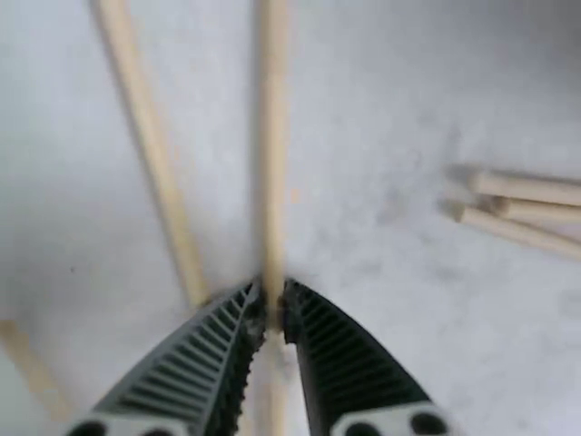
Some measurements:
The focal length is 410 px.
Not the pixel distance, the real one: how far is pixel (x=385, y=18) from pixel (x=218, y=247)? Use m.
0.066
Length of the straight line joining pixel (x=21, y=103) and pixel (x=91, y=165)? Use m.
0.019
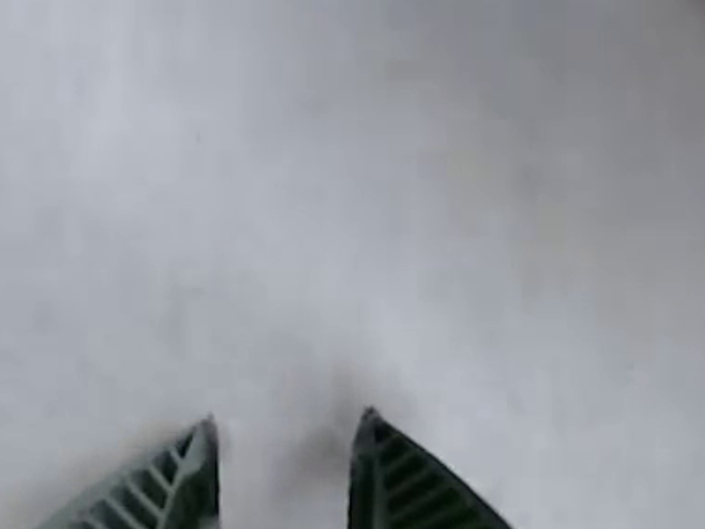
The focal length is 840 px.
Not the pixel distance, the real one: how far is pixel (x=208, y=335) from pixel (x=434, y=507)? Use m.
0.045
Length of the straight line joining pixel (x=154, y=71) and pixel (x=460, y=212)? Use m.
0.051
